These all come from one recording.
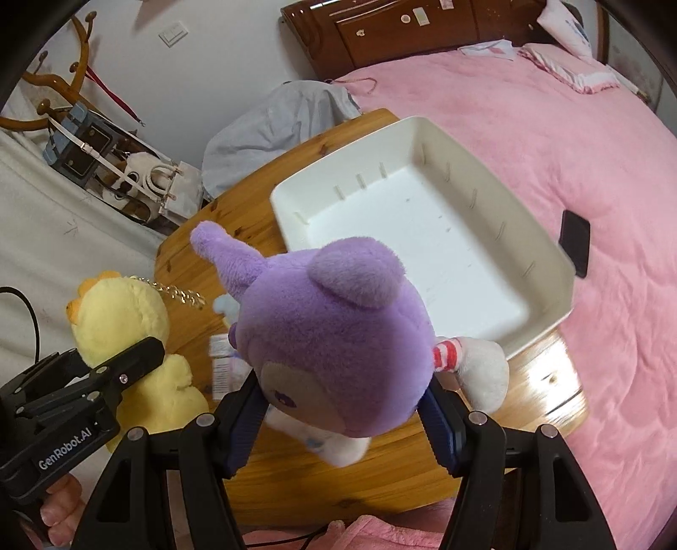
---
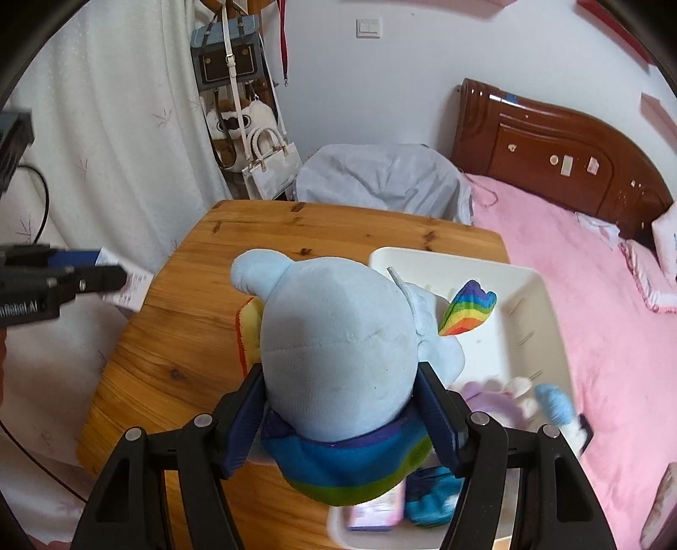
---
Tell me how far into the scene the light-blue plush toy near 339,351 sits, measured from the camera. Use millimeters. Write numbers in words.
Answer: eighty-nine millimetres
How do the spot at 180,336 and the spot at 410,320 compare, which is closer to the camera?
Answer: the spot at 410,320
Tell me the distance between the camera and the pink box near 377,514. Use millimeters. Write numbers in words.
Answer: one hundred fifty-nine millimetres
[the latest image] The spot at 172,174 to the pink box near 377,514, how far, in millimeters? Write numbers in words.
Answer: six hundred eighty-four millimetres
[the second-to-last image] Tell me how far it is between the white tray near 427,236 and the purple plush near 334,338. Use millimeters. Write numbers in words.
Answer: two hundred eighty-five millimetres
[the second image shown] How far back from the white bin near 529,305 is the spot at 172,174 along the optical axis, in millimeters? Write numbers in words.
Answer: one hundred forty-nine millimetres
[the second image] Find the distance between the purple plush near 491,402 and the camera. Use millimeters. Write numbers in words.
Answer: two hundred eleven millimetres
